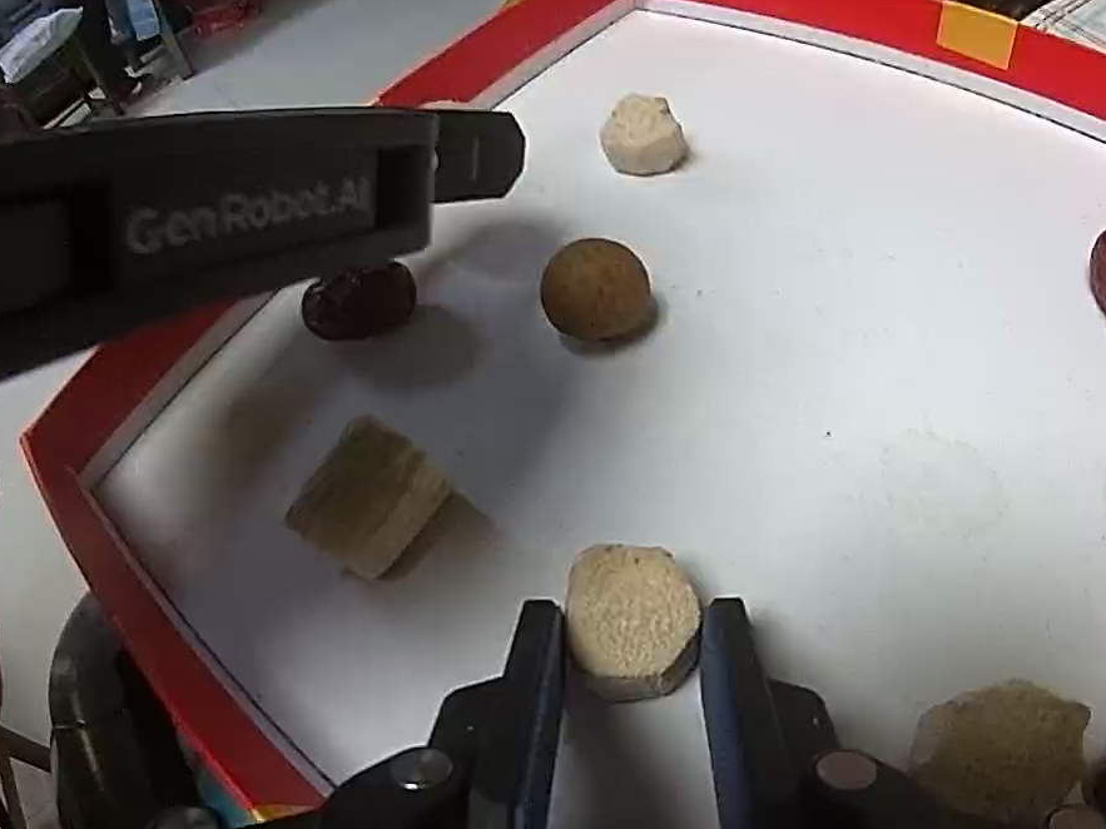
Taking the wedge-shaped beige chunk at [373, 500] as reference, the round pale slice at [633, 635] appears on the right side in the photo.
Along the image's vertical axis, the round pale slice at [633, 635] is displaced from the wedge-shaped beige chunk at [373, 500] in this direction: down.
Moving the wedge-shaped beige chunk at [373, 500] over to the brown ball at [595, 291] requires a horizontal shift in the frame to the right.
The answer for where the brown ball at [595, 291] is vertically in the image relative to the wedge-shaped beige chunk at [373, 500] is up.
